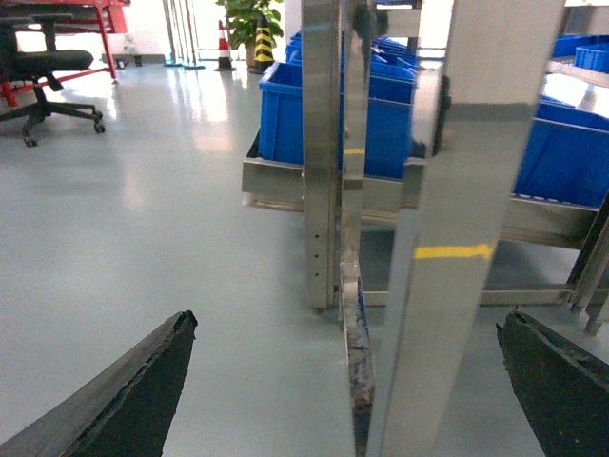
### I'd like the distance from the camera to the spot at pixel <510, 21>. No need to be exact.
It's roughly 13 cm from the lens.

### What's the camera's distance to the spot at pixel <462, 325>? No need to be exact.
The camera is 19 cm from the spot at pixel <462, 325>.

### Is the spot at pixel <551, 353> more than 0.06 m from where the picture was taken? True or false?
True

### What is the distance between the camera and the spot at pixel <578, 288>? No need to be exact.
It's 89 cm away.

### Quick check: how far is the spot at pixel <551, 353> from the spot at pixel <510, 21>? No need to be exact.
Roughly 11 cm in a straight line.

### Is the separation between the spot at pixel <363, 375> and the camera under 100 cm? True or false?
True

